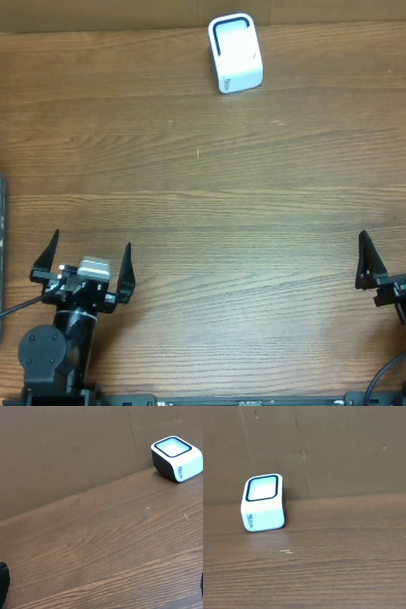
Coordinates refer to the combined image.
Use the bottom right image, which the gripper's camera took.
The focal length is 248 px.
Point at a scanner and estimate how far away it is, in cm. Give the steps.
Location: (263, 503)
Opposite edges: (241, 504), (283, 501)
Size in pixels = √((283 - 241)² + (504 - 501)²) = 42 px
True size ≈ 9.2 cm
Distance from the camera = focal length × true size / size in pixels = 248 × 9.2 / 42 = 54.3 cm
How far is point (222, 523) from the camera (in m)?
0.609
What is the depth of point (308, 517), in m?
0.566
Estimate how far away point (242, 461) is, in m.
0.667
